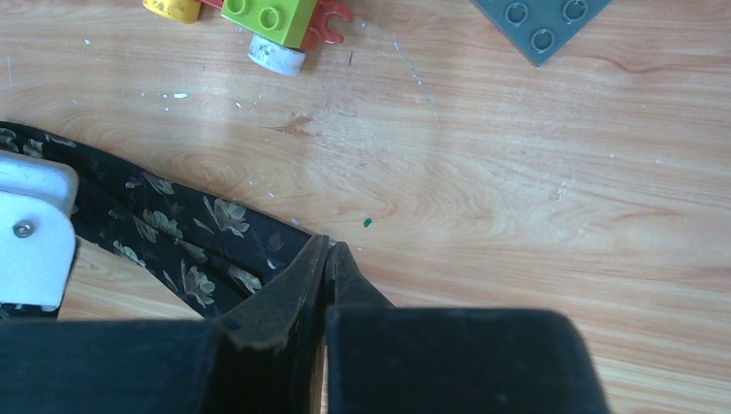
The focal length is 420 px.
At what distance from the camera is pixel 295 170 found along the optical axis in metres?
0.23

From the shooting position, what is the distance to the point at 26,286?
0.16m

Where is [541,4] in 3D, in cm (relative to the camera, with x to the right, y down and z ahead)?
(7.5, -8.6, 17.7)

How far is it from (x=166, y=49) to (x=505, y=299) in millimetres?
236

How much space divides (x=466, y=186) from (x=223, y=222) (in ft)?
0.47

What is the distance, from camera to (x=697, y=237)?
19.9 cm

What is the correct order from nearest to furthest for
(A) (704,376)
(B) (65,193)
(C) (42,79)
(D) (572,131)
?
1. (B) (65,193)
2. (D) (572,131)
3. (A) (704,376)
4. (C) (42,79)

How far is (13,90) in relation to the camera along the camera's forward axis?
0.867ft

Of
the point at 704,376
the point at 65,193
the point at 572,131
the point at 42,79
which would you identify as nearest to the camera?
the point at 65,193

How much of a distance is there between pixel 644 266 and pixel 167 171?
0.27m

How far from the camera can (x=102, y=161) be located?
258 millimetres

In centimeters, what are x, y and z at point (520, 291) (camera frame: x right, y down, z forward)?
(8.2, 4.5, 22.6)

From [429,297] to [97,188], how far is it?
21.9cm

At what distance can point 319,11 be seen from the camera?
0.18 m

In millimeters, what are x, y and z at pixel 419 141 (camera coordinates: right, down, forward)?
(27, -34, 214)

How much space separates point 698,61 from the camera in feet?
0.59

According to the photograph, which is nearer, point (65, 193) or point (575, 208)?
point (65, 193)

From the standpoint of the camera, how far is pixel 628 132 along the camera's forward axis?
0.19m

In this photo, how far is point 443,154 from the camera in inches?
8.41

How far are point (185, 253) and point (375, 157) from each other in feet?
0.44

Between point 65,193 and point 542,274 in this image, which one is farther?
point 542,274

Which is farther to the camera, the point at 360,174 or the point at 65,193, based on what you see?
the point at 360,174

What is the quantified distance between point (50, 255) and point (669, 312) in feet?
0.94
